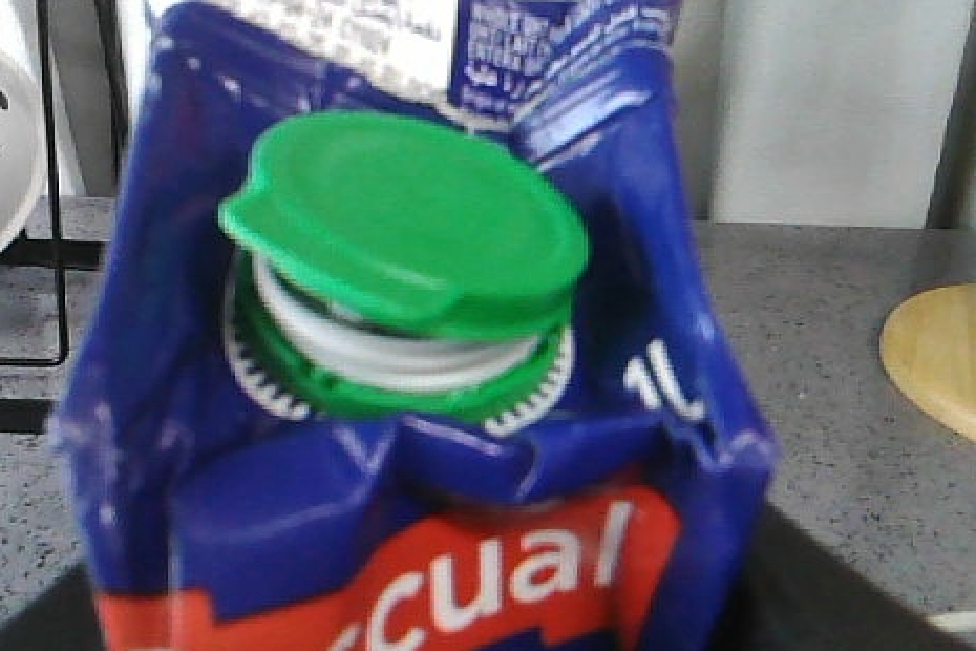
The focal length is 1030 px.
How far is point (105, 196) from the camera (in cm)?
55.4
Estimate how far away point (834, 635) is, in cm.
7.6
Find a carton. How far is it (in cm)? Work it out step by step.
Position in the image: (425, 486)
Edges: (70, 379), (741, 379)
Size in pixels = 741 - 70 = 671 px
Physical size ≈ 4.6 cm
Distance = focal length · physical size / size in pixels = 1030 · 4.6 / 671 = 7.1 cm
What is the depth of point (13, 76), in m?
0.358
